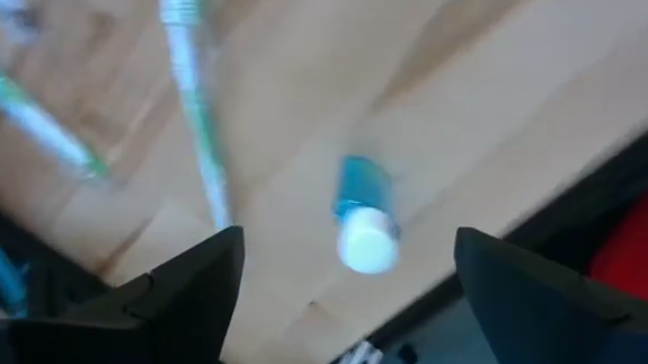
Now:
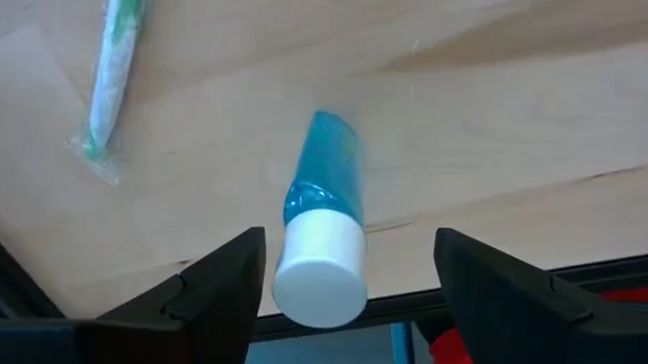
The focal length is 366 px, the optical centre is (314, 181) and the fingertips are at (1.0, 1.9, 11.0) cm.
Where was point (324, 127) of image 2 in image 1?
[351, 166]
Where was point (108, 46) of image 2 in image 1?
[213, 187]
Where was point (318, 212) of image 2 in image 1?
[357, 211]
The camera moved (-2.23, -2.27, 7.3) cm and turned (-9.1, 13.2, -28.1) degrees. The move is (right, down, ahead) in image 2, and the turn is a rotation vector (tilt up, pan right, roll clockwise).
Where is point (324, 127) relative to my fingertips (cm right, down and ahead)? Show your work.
Same point in image 1: (351, 166)
Lens distortion: small
With the camera's turn undone = (351, 166) rotated by (9.1, -13.2, 28.1) degrees = (286, 108)
Parallax in x = 286 - 324 = -38 px
Pixels from centre = 286 - 314 = -28 px
Depth = (focal length * move right - pixels from centre * move ahead) / parallax = (366 * (-2.23) - (-28) * 7.3) / (-38) = (-816.18 - (-204.4)) / (-38) = -611.78 / (-38) = 16.1 cm
Right of the camera = (x - centre x) * depth / focal length = (324 - 314) * 16.1 / 366 = 0.4 cm
Down from the camera = (y - centre y) * depth / focal length = (127 - 181) * 16.1 / 366 = -2.4 cm
Offset = (right, down, depth) - fingertips = (0.4, -2.4, 16.1) - (1.0, 1.9, 11.0) = (-0.6, -4.3, 5.1) cm
Between the fingers? no
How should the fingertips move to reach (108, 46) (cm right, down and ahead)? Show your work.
Same point in image 1: (213, 187)
Lens distortion: small
With the camera's turn undone = (213, 187) rotated by (9.1, -13.2, 28.1) degrees = (140, 52)
Parallax in x = 140 - 108 = 32 px
Pixels from centre = 140 - 314 = -174 px
Depth = (focal length * move right - pixels from centre * move ahead) / parallax = (366 * (-2.23) - (-174) * 7.3) / 32 = (-816.18 - (-1270.2)) / 32 = 454.02 / 32 = 14.2 cm
Right of the camera = (x - centre x) * depth / focal length = (108 - 314) * 14.2 / 366 = -8.0 cm
Down from the camera = (y - centre y) * depth / focal length = (46 - 181) * 14.2 / 366 = -5.2 cm
Offset = (right, down, depth) - fingertips = (-8.0, -5.2, 14.2) - (1.0, 1.9, 11.0) = (-9.0, -7.1, 3.2) cm
Between the fingers? no
